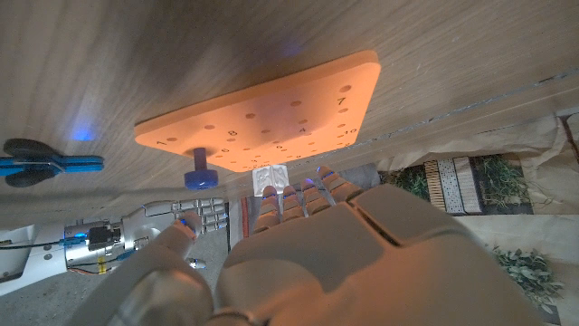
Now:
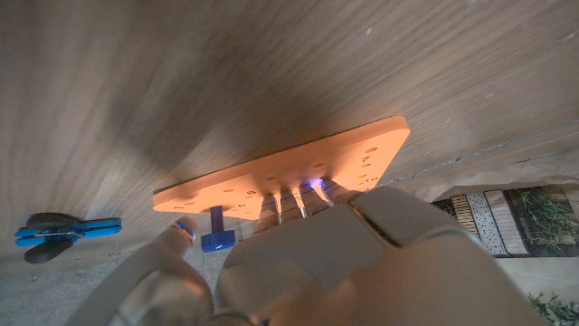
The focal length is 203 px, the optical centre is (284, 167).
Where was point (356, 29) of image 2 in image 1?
out of view
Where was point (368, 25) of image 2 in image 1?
out of view
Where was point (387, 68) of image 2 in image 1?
out of view
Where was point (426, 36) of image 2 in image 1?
out of view
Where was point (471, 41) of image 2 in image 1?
out of view
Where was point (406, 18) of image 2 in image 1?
out of view
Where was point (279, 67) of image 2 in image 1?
out of view
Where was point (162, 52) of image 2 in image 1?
out of view
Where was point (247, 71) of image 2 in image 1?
out of view
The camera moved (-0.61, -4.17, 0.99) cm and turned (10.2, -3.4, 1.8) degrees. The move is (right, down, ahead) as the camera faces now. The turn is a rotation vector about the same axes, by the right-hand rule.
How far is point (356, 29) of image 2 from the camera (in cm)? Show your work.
In image 1: out of view, so can't triangulate
Depth by eye ≈ 5.0 cm
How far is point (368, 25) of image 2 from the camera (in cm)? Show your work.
In image 1: out of view, so can't triangulate
Depth by eye ≈ 5.0 cm
